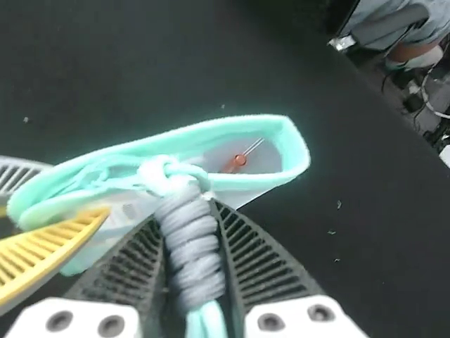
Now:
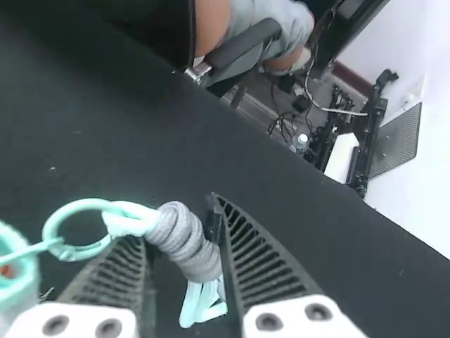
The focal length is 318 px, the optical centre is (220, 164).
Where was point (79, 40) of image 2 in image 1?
[269, 13]
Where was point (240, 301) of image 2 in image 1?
on the gripper
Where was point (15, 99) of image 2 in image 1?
[216, 52]
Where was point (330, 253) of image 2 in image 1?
[447, 255]
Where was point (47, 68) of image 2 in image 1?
[242, 32]
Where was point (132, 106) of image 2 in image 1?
[301, 78]
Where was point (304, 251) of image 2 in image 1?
[423, 245]
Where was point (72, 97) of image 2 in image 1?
[257, 60]
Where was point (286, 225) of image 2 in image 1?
[413, 218]
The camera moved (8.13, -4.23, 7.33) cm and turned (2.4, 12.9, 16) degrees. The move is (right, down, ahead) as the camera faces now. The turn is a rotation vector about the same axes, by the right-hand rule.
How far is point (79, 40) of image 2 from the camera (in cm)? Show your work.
In image 1: (269, 13)
Lens distortion: small
With the camera's turn undone = (269, 13) rotated by (-2.4, -12.9, -16) degrees = (157, 31)
Shift in x = 157 - 79 = 78 px
Pixels from centre = 157 - 220 = -63 px
Depth = (focal length * move right - pixels from centre * move ahead) / shift = (318 * 8.13 - (-63) * 7.33) / 78 = (2585.34 - (-461.79)) / 78 = 3047.13 / 78 = 39.1 cm
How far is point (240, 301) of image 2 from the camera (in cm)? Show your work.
In image 1: it moves with the camera, so can't triangulate
Estimated depth: about 8.4 cm
